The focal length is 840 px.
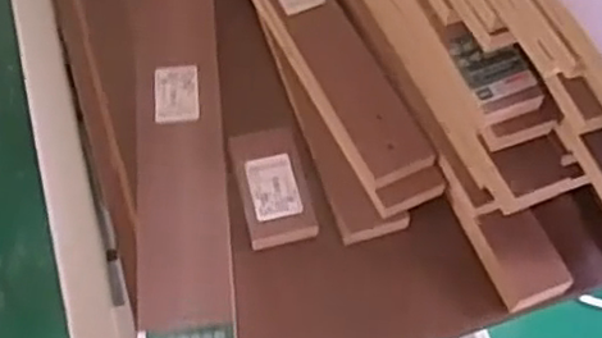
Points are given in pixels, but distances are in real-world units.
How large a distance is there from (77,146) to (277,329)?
10.84 inches

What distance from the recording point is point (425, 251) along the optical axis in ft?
2.38

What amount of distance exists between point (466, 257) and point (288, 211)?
0.512 ft

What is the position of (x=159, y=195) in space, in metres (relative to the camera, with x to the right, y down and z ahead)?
(-0.125, 0.023, 0.736)

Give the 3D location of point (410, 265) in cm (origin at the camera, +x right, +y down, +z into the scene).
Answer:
(9.3, 8.2, 72.5)

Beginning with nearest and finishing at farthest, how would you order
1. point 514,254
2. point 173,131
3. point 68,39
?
point 514,254
point 173,131
point 68,39

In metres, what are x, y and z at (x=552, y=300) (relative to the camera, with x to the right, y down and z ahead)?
(0.206, 0.107, 0.702)

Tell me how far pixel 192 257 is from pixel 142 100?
6.80 inches

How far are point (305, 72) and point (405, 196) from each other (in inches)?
6.08

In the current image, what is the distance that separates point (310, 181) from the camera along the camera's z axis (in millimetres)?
753

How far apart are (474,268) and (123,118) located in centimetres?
34.8

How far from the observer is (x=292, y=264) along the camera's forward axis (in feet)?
2.42

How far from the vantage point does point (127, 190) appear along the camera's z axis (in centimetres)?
74.3

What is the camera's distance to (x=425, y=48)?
73.5cm

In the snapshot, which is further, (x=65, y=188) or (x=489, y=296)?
(x=65, y=188)

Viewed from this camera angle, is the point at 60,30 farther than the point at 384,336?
Yes

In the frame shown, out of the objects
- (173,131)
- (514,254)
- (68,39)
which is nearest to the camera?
(514,254)

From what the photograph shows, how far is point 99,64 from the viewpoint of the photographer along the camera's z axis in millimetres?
831

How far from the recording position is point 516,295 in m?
0.69

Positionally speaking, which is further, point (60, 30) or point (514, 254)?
point (60, 30)

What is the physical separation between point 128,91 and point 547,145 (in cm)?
39.1

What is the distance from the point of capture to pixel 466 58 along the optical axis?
2.097 ft

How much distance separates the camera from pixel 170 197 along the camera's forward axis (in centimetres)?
73.4
